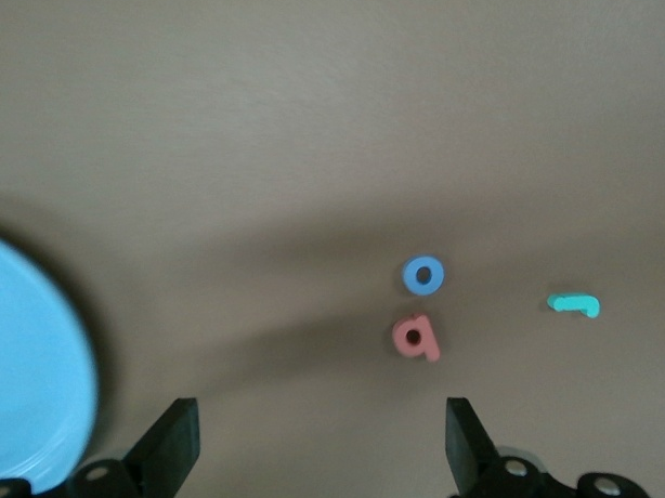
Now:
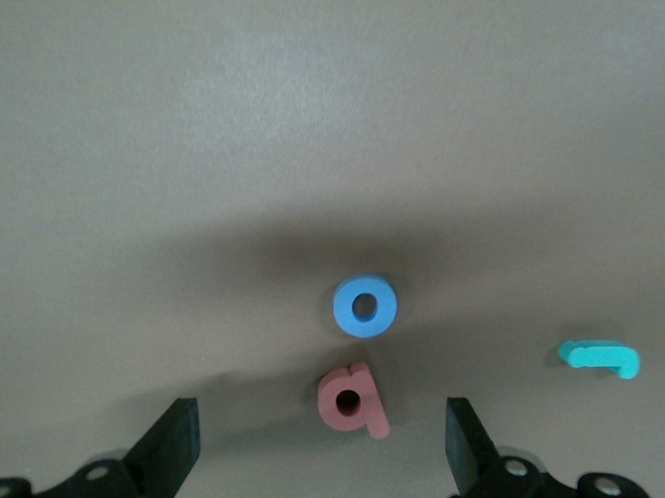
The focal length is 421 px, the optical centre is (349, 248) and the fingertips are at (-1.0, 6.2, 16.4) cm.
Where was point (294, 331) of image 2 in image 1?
[375, 293]
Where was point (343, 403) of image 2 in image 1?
[410, 338]
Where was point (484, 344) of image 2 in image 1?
[499, 298]
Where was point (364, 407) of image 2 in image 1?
[424, 340]
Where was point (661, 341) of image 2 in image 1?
[613, 292]
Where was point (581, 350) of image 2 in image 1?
[561, 299]
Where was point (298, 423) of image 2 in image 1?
[380, 353]
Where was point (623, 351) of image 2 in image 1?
[589, 299]
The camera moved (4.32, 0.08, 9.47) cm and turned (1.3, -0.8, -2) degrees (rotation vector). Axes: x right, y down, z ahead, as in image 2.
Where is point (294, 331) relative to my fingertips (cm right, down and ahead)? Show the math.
Same point in image 1: (375, 293)
Lens distortion: small
Corrected for the turn = (375, 293) rotated by (-1.3, 0.8, 2) degrees = (379, 304)
Disparity in x = 379 - 294 = 85 px
Pixels from centre = 379 - 349 = 30 px
Depth = (focal length * move right - pixels from centre * move ahead) / disparity = (421 * 4.32 - 30 * 9.47) / 85 = (1818.72 - 284.1) / 85 = 1534.62 / 85 = 18.1 cm
Right of the camera = (x - centre x) * depth / focal length = (294 - 349) * 18.1 / 421 = -2.4 cm
Down from the camera = (y - centre y) * depth / focal length = (331 - 248) * 18.1 / 421 = 3.6 cm
Offset = (right, down, depth) - fingertips = (-2.4, 3.6, 18.1) - (-1.0, 6.2, 16.4) = (-1.4, -2.6, 1.7) cm
Would closing now pinch that exact spot? no
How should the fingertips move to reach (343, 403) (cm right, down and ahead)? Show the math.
Same point in image 1: (410, 338)
Lens distortion: small
Corrected for the turn = (410, 338) rotated by (-1.3, 0.8, 2) degrees = (413, 350)
Disparity in x = 413 - 343 = 70 px
Pixels from centre = 413 - 349 = 64 px
Depth = (focal length * move right - pixels from centre * move ahead) / disparity = (421 * 4.32 - 64 * 9.47) / 70 = (1818.72 - 606.08) / 70 = 1212.64 / 70 = 17.3 cm
Right of the camera = (x - centre x) * depth / focal length = (343 - 349) * 17.3 / 421 = -0.2 cm
Down from the camera = (y - centre y) * depth / focal length = (403 - 248) * 17.3 / 421 = 6.4 cm
Offset = (right, down, depth) - fingertips = (-0.2, 6.4, 17.3) - (-1.0, 6.2, 16.4) = (0.8, 0.2, 0.9) cm
Would closing now pinch that exact spot? maybe
